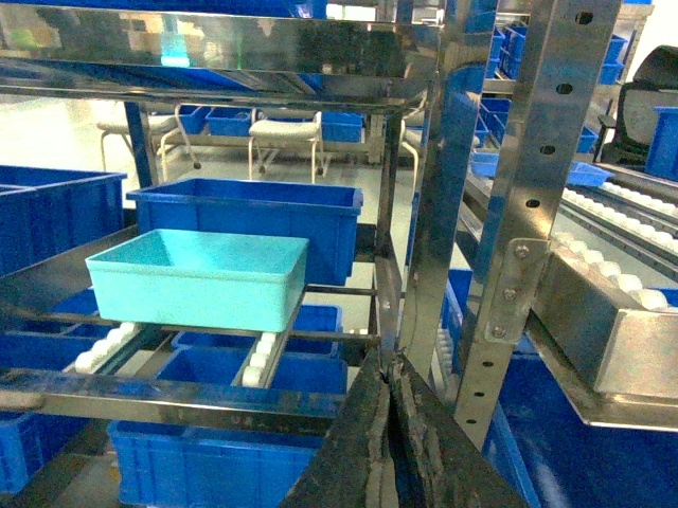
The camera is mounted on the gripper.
Query: Checking: how far is the point at <282, 288> from my camera right now? No need to be exact.
Result: about 65 centimeters
Query: Which would the camera see as farther away: the point at <126, 334> or the point at <590, 419>?
Result: the point at <126, 334>
Query: How much distance separates the camera from the point at <353, 251>? No need to be exact.
Result: about 90 centimeters
Query: How far is the point at <495, 391> from me, looking through this camera? No need to be exact.
Result: about 52 centimeters
Query: between the point at <116, 195> and the point at <111, 262> which is further from camera
Result: the point at <116, 195>
Query: Please determine how far apart the point at <126, 334> and the point at <116, 195> are. No need to be exact.
Result: about 66 centimeters
